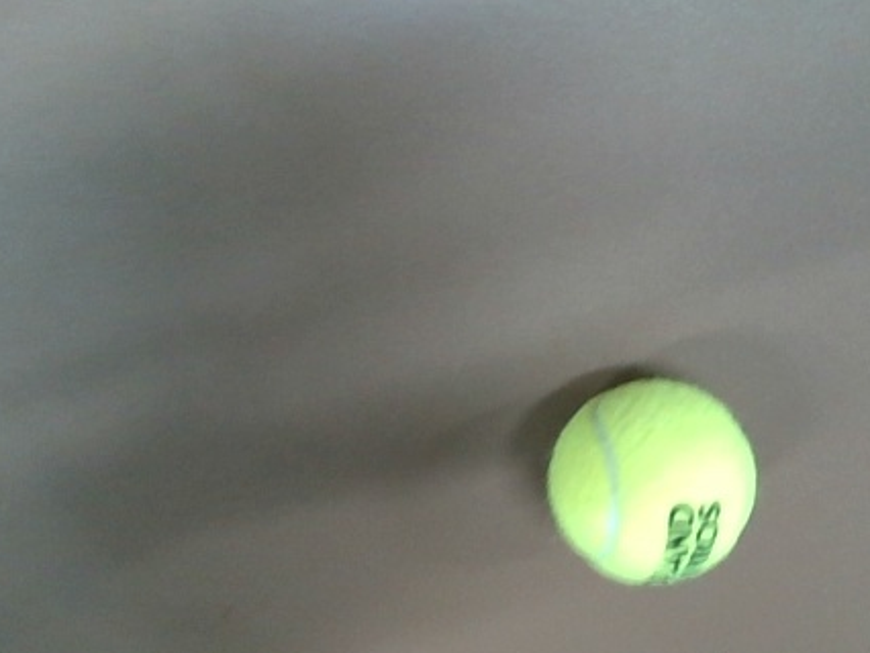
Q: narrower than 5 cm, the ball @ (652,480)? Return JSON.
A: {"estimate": false}
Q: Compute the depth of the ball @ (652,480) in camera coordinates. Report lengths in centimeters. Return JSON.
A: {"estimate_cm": 24.4}
